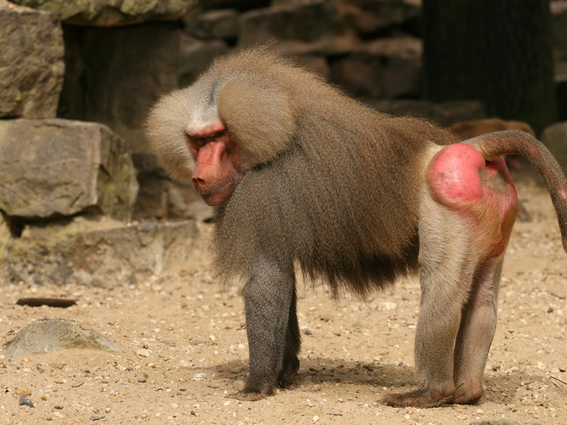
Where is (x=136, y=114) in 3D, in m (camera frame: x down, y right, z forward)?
(-0.82, -1.23, 12.09)

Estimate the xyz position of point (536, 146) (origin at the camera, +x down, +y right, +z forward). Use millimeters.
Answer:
(-263, 1009, 5771)

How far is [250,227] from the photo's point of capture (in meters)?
5.95

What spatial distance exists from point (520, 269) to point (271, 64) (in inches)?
199

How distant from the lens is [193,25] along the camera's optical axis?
29716 mm

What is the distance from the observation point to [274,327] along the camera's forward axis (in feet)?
19.7

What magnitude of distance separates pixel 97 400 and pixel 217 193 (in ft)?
3.38

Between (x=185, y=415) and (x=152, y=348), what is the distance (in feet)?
6.56

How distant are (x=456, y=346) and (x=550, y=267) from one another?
476cm

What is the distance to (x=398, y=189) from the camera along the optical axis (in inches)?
234

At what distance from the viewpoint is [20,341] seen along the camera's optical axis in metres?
7.22

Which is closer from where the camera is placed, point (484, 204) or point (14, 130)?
point (484, 204)

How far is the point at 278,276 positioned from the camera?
600 centimetres

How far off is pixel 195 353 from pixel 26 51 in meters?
2.85

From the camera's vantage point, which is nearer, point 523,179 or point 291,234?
point 291,234

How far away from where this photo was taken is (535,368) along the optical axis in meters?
7.26

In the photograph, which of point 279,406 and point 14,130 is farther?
point 14,130

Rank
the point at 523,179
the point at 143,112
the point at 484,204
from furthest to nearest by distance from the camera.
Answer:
the point at 523,179 → the point at 143,112 → the point at 484,204

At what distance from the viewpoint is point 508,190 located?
5982 mm

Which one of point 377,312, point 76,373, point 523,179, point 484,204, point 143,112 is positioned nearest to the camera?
point 484,204

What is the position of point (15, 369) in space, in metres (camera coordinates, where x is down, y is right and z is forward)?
(0.74, -1.26, 6.79)

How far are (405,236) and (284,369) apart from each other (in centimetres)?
107

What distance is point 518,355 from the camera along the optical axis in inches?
302
